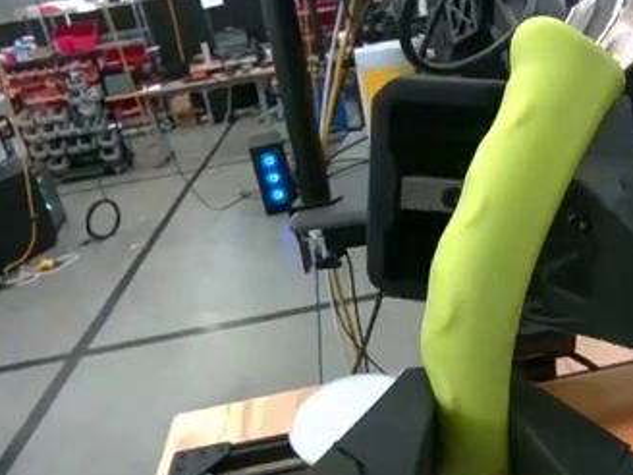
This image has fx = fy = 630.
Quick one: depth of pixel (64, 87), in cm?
520.4 cm
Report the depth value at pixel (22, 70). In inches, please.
201.3 in
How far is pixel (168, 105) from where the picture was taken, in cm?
566.1 cm
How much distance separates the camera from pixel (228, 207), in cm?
462.8 cm
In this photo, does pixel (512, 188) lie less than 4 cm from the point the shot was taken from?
no
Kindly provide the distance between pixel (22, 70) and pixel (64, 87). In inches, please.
11.7 in
